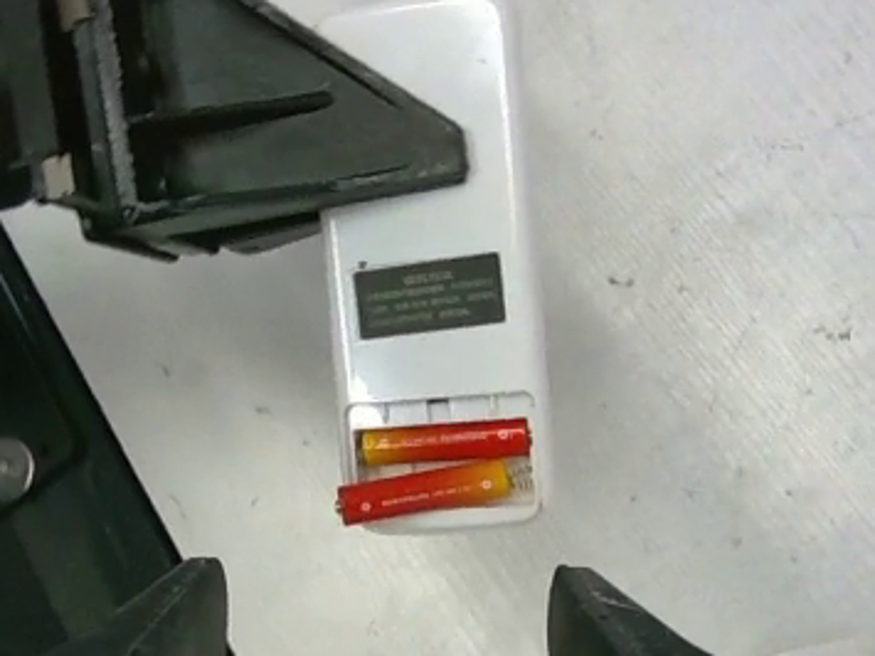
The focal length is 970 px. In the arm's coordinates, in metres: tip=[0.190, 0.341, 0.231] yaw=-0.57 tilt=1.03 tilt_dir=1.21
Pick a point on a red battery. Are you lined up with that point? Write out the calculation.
Red battery: at (459, 487)
Going straight down, the gripper lands at: (587, 587)
Offset right in the picture ~ -0.011 m
Offset up in the picture ~ 0.024 m
Picture right, in the arm's axes = (cos(yaw), sin(yaw)) = (cos(-0.57), sin(-0.57)) = (0.842, -0.540)
Picture up, in the arm's axes = (-sin(yaw), cos(yaw)) = (0.540, 0.842)
Move = offset right * picture right + offset up * picture up = -0.011 * (0.842, -0.540) + 0.024 * (0.540, 0.842) = (0.004, 0.026) m
Goal = tip + move = (0.190, 0.341) + (0.004, 0.026) = (0.194, 0.367) m
Distance to move = sqrt(0.004**2 + 0.026**2) = 0.026 m
Lined up (within 0.02 m)? 0.026 >= 0.02, so no
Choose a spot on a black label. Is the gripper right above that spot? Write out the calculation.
Black label: at (447, 294)
Going straight down, the gripper lands at: (587, 587)
Offset right in the picture ~ -0.013 m
Offset up in the picture ~ 0.072 m
Picture right, in the arm's axes = (cos(yaw), sin(yaw)) = (cos(-0.57), sin(-0.57)) = (0.842, -0.540)
Picture up, in the arm's axes = (-sin(yaw), cos(yaw)) = (0.540, 0.842)
Move = offset right * picture right + offset up * picture up = -0.013 * (0.842, -0.540) + 0.072 * (0.540, 0.842) = (0.028, 0.068) m
Goal = tip + move = (0.190, 0.341) + (0.028, 0.068) = (0.218, 0.409) m
Distance to move = sqrt(0.028**2 + 0.068**2) = 0.074 m
Lined up (within 0.02 m)? 0.074 >= 0.02, so no
